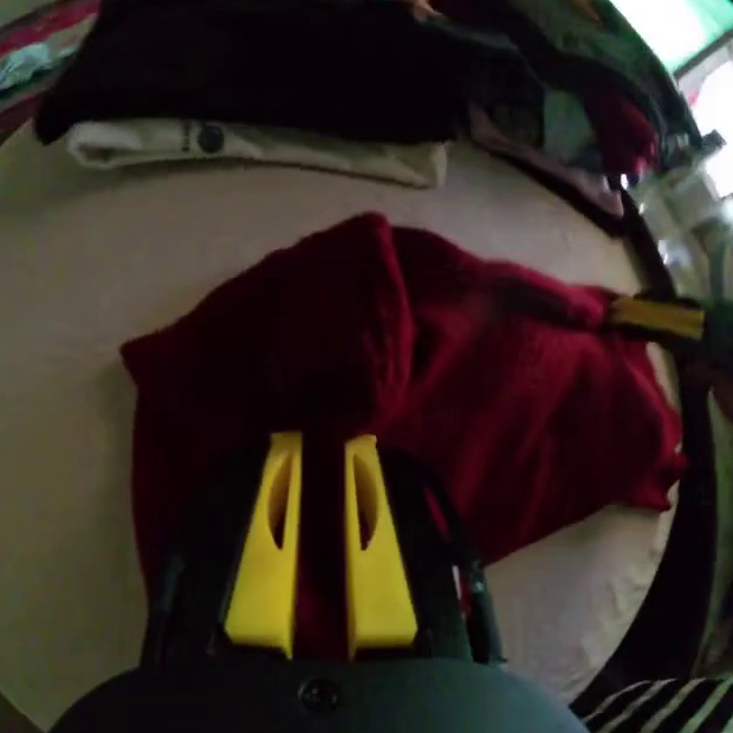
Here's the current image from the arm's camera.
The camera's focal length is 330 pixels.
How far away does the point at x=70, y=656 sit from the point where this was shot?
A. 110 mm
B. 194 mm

A

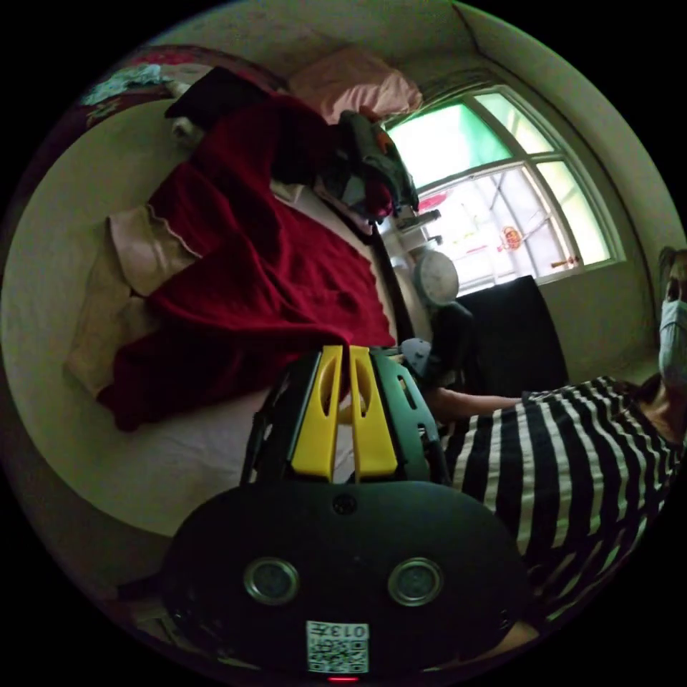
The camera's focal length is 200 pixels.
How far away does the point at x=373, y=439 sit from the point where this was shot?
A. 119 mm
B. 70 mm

B

